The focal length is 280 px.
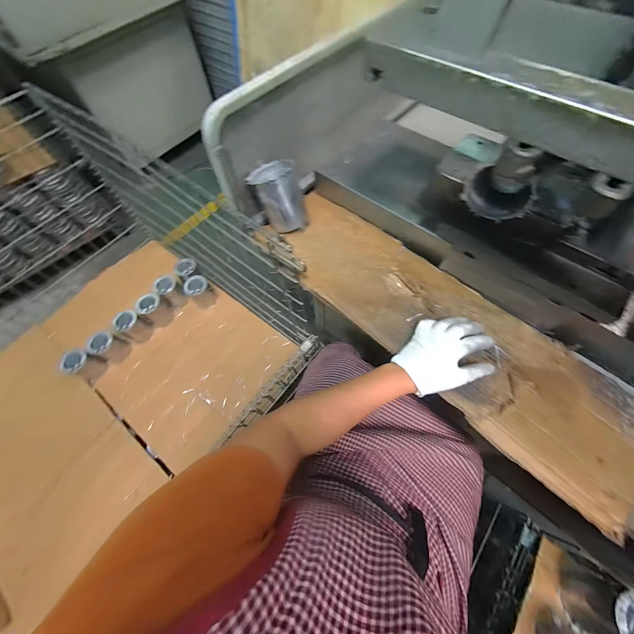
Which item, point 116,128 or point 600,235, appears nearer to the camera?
point 600,235

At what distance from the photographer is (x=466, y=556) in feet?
1.490

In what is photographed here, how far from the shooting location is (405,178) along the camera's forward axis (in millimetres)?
567

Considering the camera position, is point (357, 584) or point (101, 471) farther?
point (101, 471)

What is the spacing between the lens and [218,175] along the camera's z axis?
0.489 metres

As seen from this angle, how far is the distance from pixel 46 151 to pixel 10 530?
1263 mm

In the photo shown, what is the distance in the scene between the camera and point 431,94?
0.307 metres

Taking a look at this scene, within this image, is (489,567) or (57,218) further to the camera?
(57,218)

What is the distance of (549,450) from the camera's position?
1.298 feet

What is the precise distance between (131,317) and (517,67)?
1165 mm

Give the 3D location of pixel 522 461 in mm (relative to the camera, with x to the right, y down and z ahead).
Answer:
(287, 202, 391)

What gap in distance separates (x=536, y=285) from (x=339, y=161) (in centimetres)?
46.0

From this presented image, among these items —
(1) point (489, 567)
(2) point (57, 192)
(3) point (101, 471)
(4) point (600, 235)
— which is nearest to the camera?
(4) point (600, 235)

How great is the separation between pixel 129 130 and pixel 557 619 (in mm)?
2481

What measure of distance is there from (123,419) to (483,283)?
1.139 m

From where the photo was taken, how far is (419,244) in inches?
21.58

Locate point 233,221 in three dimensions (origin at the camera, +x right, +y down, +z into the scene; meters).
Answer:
(-0.166, -0.190, 0.545)

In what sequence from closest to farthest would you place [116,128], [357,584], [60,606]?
[60,606] < [357,584] < [116,128]

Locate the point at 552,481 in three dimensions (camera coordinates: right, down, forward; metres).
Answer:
(0.320, 0.224, 0.380)

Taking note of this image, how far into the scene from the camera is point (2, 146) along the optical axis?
2.980 feet

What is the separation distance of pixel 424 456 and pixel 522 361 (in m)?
0.254

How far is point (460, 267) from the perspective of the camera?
1.704 feet

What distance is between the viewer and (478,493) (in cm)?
53.0
